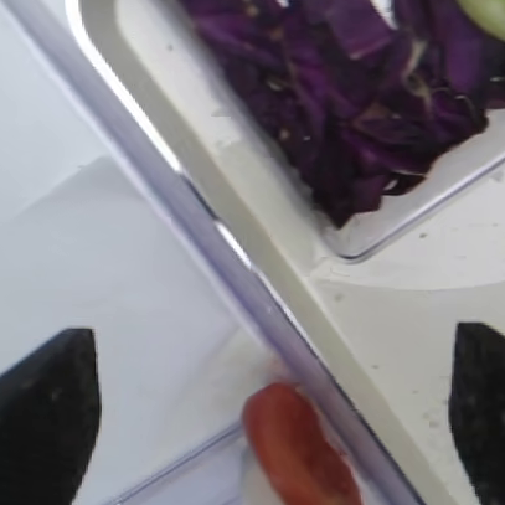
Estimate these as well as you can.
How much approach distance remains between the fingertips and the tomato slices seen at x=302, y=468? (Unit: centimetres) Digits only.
6.7
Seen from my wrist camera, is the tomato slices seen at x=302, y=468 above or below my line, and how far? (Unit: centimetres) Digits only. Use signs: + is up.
-8.7
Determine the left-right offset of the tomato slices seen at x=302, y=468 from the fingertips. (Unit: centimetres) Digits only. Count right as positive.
1.0
